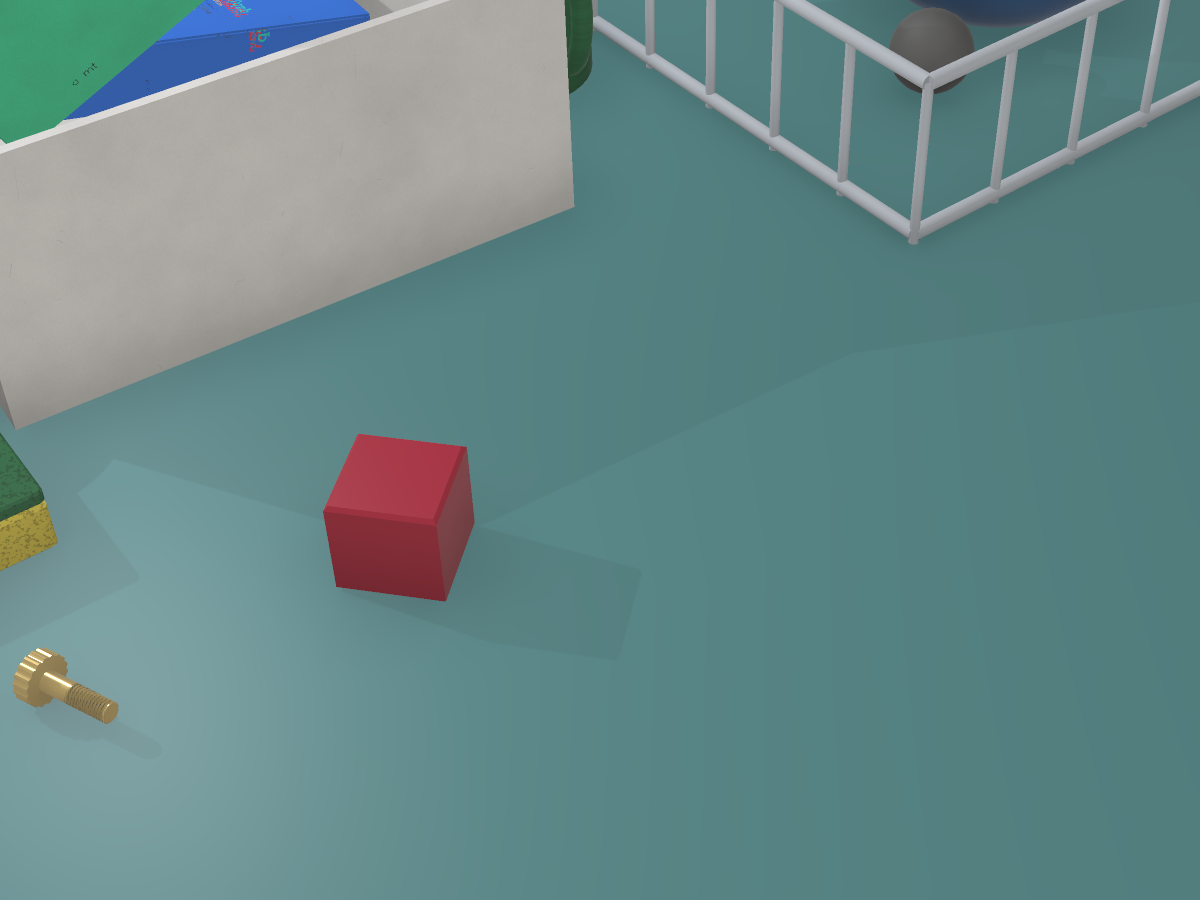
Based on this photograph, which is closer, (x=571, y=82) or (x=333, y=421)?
(x=333, y=421)

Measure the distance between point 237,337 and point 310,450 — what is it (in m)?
0.078

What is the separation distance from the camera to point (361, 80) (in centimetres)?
76.0

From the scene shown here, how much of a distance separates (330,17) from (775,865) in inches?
18.18

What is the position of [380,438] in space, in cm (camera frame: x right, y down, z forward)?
(-7.8, -0.4, 69.2)

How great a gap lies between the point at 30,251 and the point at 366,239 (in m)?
0.144

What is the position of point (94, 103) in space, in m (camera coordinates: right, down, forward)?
(-0.219, -0.150, 0.841)

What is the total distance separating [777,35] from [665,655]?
31.7 centimetres

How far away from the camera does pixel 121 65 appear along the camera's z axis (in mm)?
786

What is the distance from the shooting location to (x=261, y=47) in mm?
867

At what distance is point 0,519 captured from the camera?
0.690 meters

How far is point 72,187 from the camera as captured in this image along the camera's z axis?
715 millimetres

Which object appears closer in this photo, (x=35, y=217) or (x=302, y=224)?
(x=35, y=217)

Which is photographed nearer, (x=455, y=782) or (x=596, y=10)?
(x=455, y=782)

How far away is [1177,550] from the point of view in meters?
0.695

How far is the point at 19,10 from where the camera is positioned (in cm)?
73.1

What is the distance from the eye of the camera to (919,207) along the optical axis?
2.696 ft
